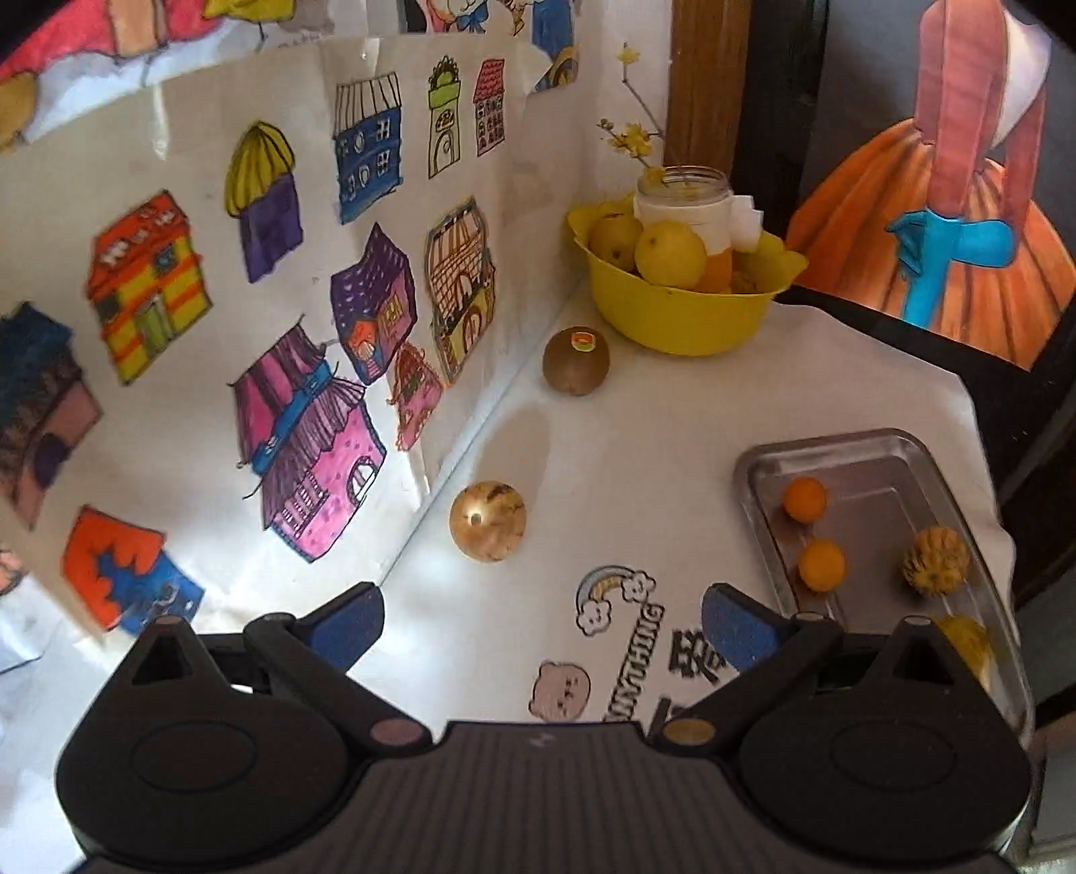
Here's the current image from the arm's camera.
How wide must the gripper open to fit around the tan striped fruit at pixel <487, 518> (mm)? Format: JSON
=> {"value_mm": 48}
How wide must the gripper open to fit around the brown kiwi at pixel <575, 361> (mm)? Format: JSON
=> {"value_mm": 54}
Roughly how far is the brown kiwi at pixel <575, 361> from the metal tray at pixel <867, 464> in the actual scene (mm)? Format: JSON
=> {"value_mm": 263}
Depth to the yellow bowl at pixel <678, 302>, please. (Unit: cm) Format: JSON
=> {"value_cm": 36.5}
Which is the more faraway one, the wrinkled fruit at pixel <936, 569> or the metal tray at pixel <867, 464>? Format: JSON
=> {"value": "metal tray"}
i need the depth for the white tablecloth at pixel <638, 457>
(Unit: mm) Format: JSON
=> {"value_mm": 374}
